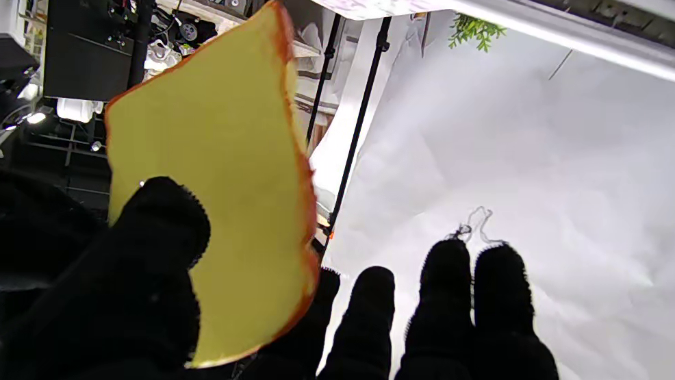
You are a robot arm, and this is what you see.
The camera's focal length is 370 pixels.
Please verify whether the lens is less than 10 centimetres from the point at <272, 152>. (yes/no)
no
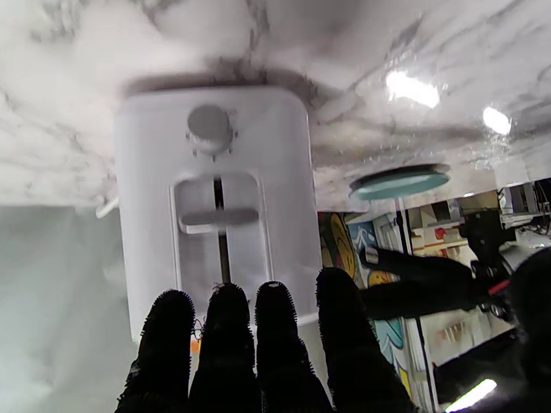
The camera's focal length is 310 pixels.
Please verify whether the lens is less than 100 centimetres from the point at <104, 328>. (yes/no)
yes
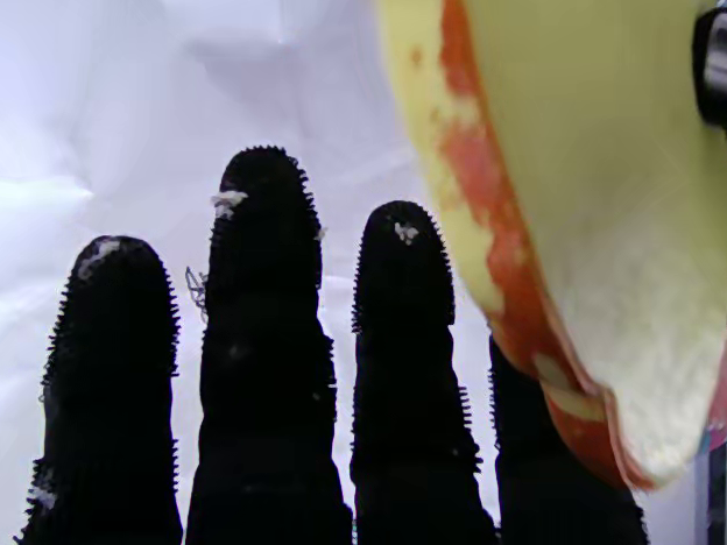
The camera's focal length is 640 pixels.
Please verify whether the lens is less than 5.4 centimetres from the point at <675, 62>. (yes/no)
no
